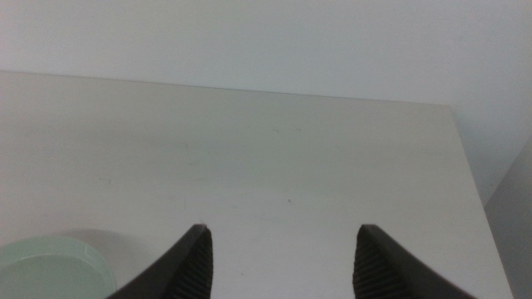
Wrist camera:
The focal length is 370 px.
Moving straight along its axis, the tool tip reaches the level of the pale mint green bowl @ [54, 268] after 0.213 metres.
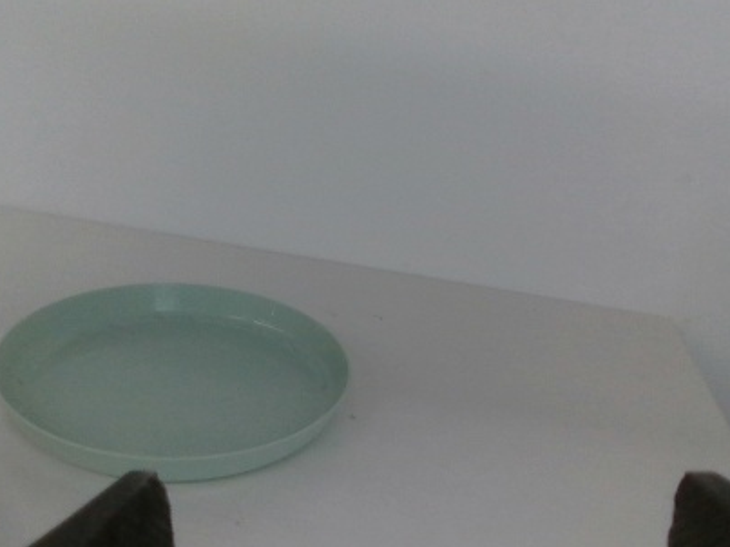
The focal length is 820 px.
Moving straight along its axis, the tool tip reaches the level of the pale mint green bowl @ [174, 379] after 0.312 metres.
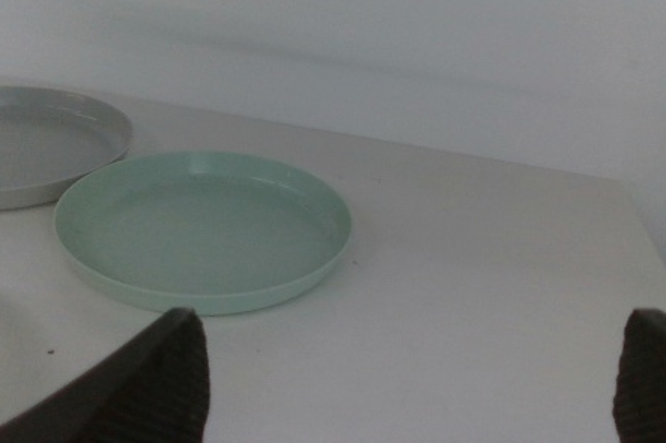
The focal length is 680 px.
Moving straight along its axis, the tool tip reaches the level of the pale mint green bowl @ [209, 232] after 0.311 metres.
